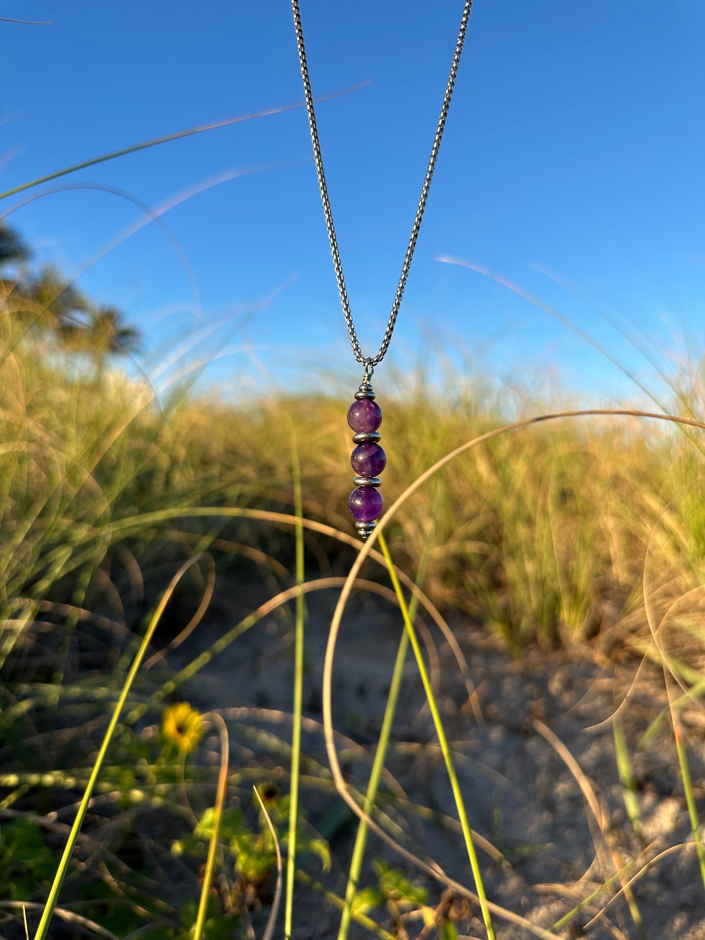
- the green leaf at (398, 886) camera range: 41.8 cm
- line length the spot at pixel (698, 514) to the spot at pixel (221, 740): 39.4 cm
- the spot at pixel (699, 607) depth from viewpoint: 59.6 cm
